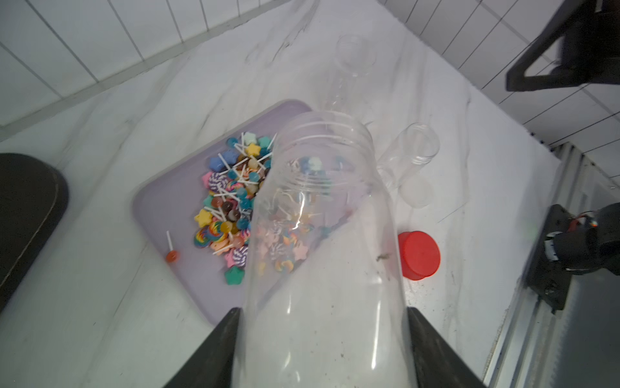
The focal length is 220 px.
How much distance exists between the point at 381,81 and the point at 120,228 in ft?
1.68

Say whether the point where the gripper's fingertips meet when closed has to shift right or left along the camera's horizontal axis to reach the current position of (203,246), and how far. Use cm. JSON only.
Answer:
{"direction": "left", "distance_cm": 15.4}

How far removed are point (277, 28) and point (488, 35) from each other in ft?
1.65

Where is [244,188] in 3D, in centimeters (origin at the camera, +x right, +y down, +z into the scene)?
(-10.7, -0.9, 30.7)

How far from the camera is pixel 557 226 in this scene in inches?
16.98

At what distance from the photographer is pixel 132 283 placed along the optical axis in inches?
10.31

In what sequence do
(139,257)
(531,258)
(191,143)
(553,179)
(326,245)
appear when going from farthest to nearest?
(553,179), (531,258), (191,143), (139,257), (326,245)

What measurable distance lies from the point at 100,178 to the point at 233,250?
0.665 feet

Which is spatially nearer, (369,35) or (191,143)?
(191,143)

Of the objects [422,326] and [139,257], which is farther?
[139,257]

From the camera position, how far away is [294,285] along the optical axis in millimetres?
68

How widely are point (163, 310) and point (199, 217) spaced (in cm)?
10.9

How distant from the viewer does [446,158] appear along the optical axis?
44.0 centimetres

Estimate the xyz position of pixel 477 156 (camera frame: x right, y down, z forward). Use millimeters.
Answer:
(329, -76, 460)

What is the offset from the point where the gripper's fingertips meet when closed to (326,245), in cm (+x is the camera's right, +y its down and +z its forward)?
(0.2, -3.5, -2.2)

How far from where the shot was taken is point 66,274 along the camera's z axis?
0.826ft

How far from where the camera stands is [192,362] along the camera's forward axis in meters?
0.06

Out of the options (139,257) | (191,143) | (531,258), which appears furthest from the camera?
(531,258)

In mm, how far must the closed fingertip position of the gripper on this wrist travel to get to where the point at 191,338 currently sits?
248

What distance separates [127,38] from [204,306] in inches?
15.66

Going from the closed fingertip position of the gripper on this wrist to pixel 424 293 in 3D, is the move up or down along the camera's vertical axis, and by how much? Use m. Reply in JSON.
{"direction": "down", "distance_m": 0.093}

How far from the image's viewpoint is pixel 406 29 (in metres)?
0.55

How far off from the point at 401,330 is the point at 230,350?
6.1 cm

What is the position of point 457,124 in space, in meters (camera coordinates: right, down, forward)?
(0.299, -0.144, 0.478)

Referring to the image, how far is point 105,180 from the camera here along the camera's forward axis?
292 mm

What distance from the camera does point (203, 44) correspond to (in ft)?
1.32

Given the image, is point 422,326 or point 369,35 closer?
point 422,326
